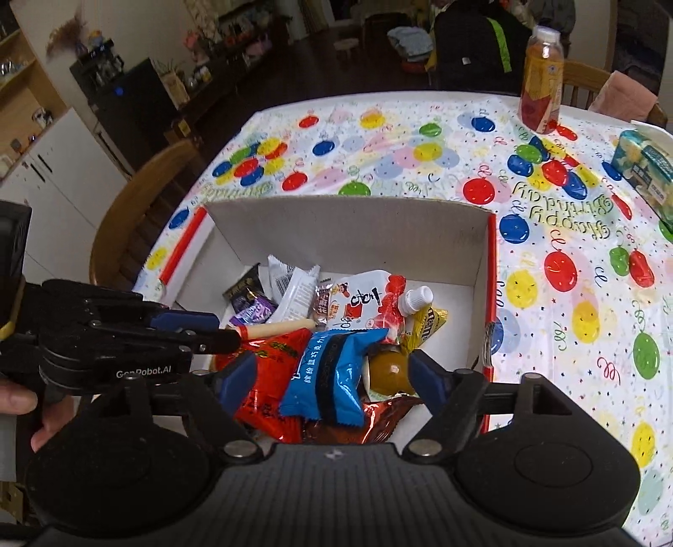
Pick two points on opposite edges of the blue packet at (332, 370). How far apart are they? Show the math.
Actual size ≈ 6.8 cm
Endpoints: (320, 419), (343, 330)
Size in the image = √((343 - 320)² + (419 - 330)²) = 92 px
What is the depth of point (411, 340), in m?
0.257
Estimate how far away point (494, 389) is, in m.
0.083
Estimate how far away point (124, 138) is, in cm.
180.4
